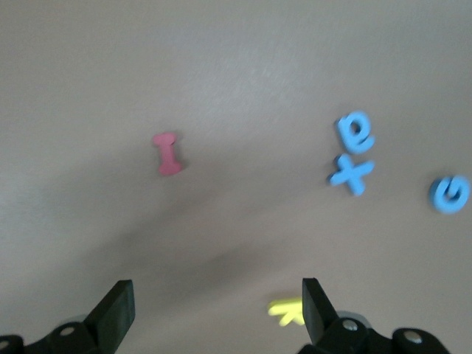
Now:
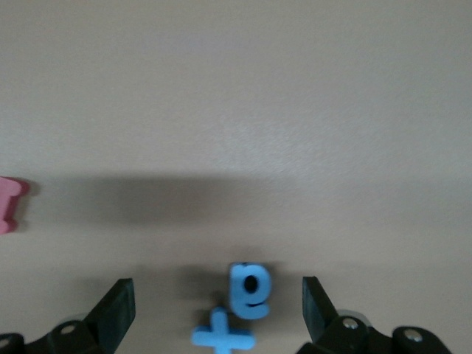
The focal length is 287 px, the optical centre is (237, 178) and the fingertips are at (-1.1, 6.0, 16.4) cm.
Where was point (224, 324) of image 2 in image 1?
[348, 162]
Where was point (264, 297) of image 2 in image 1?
[368, 131]
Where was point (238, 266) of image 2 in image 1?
[341, 120]
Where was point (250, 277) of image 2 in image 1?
[352, 123]
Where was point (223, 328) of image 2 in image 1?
[348, 165]
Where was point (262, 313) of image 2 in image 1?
[371, 142]
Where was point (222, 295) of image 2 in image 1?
[338, 145]
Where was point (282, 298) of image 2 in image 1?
[381, 126]
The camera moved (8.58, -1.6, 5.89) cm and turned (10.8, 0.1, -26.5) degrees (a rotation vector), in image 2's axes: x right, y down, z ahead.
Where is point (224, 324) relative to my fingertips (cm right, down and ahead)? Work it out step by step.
In image 1: (348, 162)
Lens distortion: small
With the camera's turn undone = (348, 162) rotated by (-10.8, -0.1, 26.5) degrees = (333, 267)
Disparity in x = 333 - 224 = 109 px
Pixels from centre = 333 - 237 = 96 px
Depth = (focal length * move right - pixels from centre * move ahead) / disparity = (287 * 8.58 - 96 * 5.89) / 109 = (2462.46 - 565.44) / 109 = 1897.02 / 109 = 17.4 cm
Right of the camera = (x - centre x) * depth / focal length = (224 - 237) * 17.4 / 287 = -0.8 cm
Down from the camera = (y - centre y) * depth / focal length = (324 - 178) * 17.4 / 287 = 8.9 cm
From the fingertips = (right, down, depth) - fingertips = (-0.8, 8.9, 17.4) - (-1.1, 6.0, 16.4) = (0.3, 2.9, 1.0) cm
Would closing now pinch that exact spot? no
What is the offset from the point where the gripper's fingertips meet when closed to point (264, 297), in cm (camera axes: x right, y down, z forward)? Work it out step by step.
In image 1: (368, 131)
Lens distortion: small
With the camera's turn undone = (368, 131) rotated by (-10.8, -0.1, 26.5) degrees = (363, 247)
Disparity in x = 363 - 264 = 99 px
Pixels from centre = 363 - 237 = 126 px
Depth = (focal length * move right - pixels from centre * move ahead) / disparity = (287 * 8.58 - 126 * 5.89) / 99 = (2462.46 - 742.14) / 99 = 1720.32 / 99 = 17.4 cm
Right of the camera = (x - centre x) * depth / focal length = (264 - 237) * 17.4 / 287 = 1.6 cm
Down from the camera = (y - centre y) * depth / focal length = (297 - 178) * 17.4 / 287 = 7.2 cm
From the fingertips = (right, down, depth) - fingertips = (1.6, 7.2, 17.4) - (-1.1, 6.0, 16.4) = (2.7, 1.2, 1.0) cm
Would closing now pinch that exact spot? maybe
